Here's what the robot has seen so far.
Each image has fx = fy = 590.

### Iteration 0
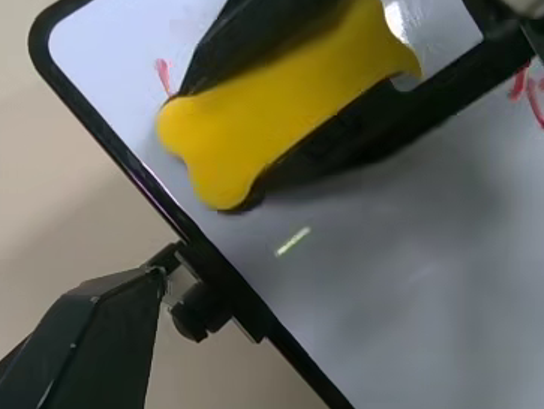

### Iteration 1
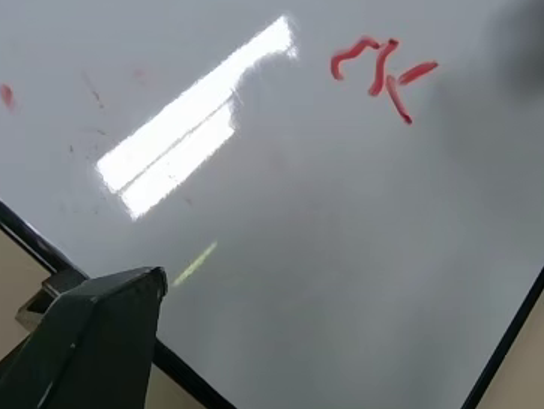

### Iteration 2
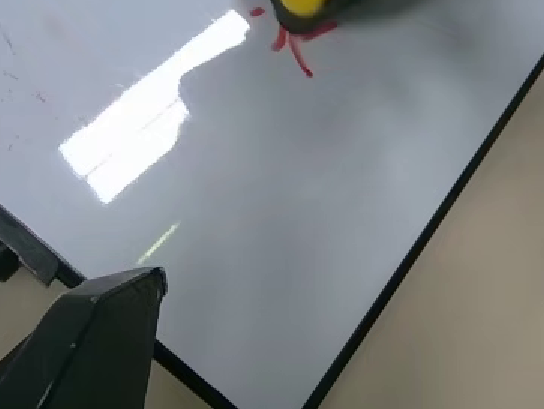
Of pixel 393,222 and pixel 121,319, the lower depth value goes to pixel 121,319.
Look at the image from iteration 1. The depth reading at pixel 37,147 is 0.15 meters.
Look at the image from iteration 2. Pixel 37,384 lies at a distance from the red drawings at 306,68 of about 0.18 meters.
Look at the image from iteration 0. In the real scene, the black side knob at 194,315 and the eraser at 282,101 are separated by 0.06 meters, point to point.
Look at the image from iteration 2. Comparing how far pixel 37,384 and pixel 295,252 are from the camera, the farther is pixel 295,252.
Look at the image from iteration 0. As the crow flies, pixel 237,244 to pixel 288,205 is 0.02 meters.
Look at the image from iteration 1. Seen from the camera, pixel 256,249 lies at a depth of 0.17 meters.
